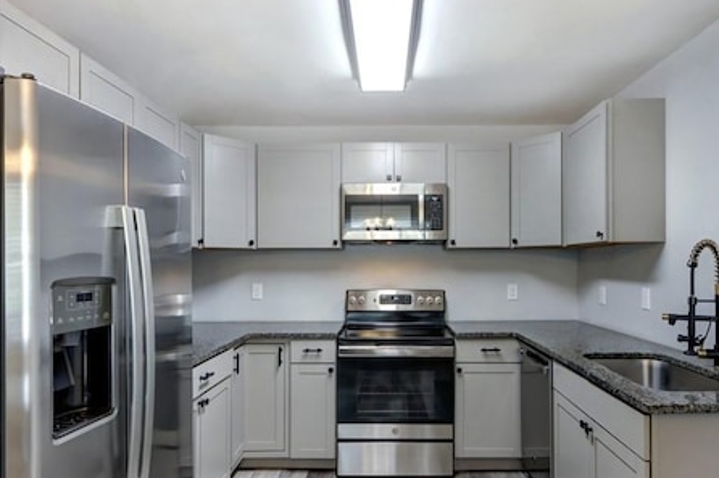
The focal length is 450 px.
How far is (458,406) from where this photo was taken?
277 centimetres

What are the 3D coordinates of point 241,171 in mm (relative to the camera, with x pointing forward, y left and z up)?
(3258, 819, 462)

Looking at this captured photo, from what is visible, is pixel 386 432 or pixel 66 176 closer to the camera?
pixel 66 176

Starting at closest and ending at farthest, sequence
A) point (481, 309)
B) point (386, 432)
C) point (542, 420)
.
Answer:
point (542, 420)
point (386, 432)
point (481, 309)

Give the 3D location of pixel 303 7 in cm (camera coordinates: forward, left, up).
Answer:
(192, 22, 93)

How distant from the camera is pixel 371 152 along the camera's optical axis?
3.23 meters

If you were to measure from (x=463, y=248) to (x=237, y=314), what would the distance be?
5.96 feet

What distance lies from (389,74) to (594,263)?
197 centimetres

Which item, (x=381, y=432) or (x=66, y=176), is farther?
(x=381, y=432)

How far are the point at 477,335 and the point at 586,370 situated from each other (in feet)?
3.49

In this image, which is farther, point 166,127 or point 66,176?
point 166,127

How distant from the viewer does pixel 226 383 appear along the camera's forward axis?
8.56ft

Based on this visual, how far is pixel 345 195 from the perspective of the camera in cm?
319

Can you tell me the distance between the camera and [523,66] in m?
2.41

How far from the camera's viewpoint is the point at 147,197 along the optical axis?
1373mm

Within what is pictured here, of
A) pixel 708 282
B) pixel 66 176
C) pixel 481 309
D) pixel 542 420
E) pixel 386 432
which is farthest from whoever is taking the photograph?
pixel 481 309

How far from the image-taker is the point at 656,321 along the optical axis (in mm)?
2283

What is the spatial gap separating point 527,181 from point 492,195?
26 cm

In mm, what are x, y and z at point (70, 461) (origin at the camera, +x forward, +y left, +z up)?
(1037, 659, -514)

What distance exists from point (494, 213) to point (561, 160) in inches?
22.3

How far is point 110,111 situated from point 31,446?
6.11ft

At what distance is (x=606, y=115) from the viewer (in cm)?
234

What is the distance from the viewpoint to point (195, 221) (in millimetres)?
3097
